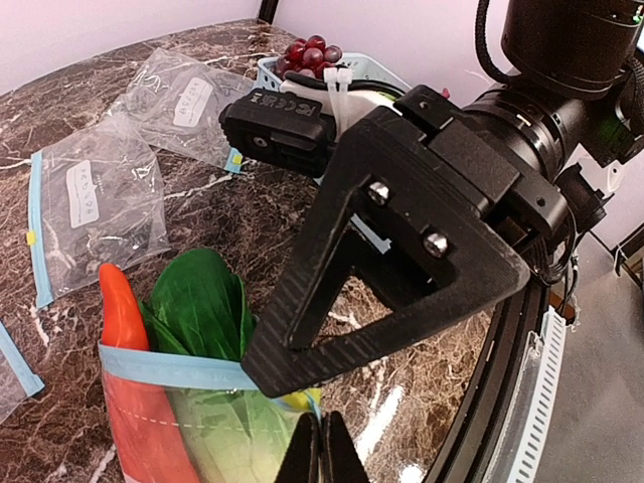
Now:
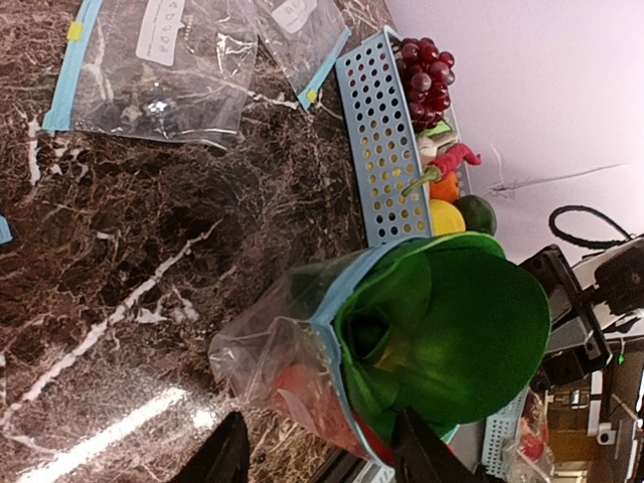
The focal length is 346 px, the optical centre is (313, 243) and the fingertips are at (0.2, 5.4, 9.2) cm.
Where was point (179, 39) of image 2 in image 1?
[100, 196]
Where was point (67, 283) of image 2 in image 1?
[91, 400]
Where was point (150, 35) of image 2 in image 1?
[78, 208]
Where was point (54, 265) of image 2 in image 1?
[78, 391]
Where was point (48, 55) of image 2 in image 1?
[24, 262]
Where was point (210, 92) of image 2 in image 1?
[147, 214]
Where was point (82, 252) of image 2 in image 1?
[93, 375]
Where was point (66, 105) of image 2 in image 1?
[45, 286]
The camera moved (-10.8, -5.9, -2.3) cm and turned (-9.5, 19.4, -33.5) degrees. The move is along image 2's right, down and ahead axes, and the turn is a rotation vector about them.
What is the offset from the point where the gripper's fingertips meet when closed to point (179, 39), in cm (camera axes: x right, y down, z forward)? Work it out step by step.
Same point in image 1: (100, 196)
Lens distortion: too large to triangulate
Depth: about 21.0 cm
Right of the camera: about -9.8 cm
Down from the camera: about -14.9 cm
From the fingertips = (right, down, depth) - fingertips = (-9.8, -14.9, 21.0) - (0.2, 5.4, 9.2) = (-10.0, -20.3, 11.8) cm
Between the fingers? no
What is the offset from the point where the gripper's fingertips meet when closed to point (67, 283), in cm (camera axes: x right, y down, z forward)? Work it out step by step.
Same point in image 1: (91, 400)
Lens distortion: too large to triangulate
Depth: about 15.4 cm
Right of the camera: about -13.3 cm
Down from the camera: about 2.2 cm
From the fingertips = (right, down, depth) - fingertips = (-13.3, 2.2, 15.4) - (0.2, 5.4, 9.2) = (-13.5, -3.2, 6.2) cm
Between the fingers? no
